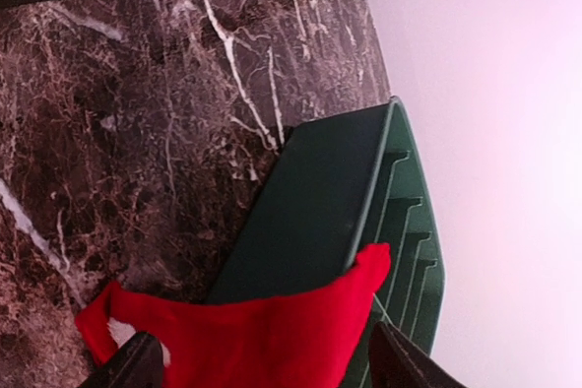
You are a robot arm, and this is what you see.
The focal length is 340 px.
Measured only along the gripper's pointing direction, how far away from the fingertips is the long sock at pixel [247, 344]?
1.7 centimeters
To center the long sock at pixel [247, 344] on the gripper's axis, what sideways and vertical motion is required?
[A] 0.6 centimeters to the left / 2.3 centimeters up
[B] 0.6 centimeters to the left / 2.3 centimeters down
B
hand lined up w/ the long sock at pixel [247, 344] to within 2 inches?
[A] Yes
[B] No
A
